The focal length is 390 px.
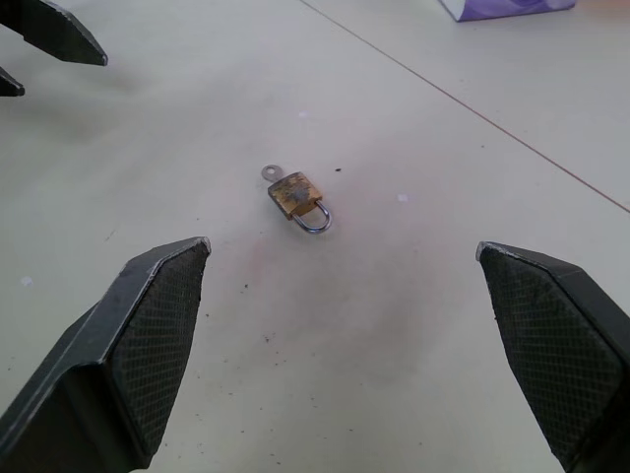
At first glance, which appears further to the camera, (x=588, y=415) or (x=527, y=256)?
(x=527, y=256)

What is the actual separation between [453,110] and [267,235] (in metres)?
0.165

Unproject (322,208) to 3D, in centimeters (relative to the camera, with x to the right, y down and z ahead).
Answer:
(0.7, -1.6, 22.1)

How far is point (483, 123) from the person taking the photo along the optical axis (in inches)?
10.58

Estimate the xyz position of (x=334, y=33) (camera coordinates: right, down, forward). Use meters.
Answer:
(0.021, -0.180, 0.346)

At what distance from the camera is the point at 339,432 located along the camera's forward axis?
0.139 meters

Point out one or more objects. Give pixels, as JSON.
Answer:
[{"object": "small ring", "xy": [272, 170]}]

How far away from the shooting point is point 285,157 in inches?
9.90

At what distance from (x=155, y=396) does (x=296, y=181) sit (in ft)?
0.540

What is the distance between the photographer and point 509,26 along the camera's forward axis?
0.350 m

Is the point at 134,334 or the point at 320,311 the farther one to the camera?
the point at 320,311

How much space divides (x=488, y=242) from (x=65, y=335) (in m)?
0.095

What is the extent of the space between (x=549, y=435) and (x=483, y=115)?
0.249 m

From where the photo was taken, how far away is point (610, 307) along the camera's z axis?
0.064m

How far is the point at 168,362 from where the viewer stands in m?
0.074

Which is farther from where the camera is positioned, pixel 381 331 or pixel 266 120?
pixel 266 120

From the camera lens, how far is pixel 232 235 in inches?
8.60

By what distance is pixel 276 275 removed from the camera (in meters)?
0.203
